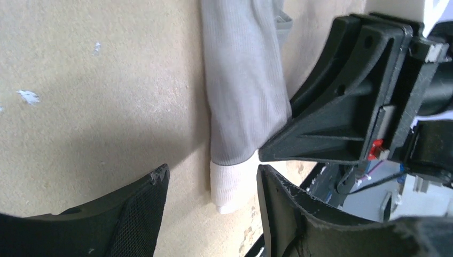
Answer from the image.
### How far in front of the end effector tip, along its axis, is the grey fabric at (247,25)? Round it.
Something like 7 cm.

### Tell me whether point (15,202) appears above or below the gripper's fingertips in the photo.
In the photo, point (15,202) is below the gripper's fingertips.

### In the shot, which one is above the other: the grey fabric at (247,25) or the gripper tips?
The grey fabric at (247,25) appears above the gripper tips in the shot.

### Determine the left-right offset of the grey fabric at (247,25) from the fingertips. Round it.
2 cm to the right to line up with the grey fabric at (247,25).

